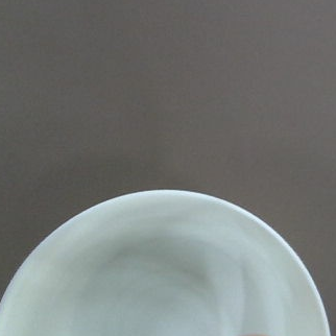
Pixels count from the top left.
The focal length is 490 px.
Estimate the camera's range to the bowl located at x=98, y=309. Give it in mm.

around 208 mm

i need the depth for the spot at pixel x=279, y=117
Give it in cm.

around 22.3 cm

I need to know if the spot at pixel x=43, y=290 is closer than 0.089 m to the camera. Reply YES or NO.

NO

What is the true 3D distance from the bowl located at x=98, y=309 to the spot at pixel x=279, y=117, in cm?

around 11.7 cm

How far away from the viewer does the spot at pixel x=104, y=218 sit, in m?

around 0.179 m

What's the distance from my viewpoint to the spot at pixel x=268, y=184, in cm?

around 21.9 cm

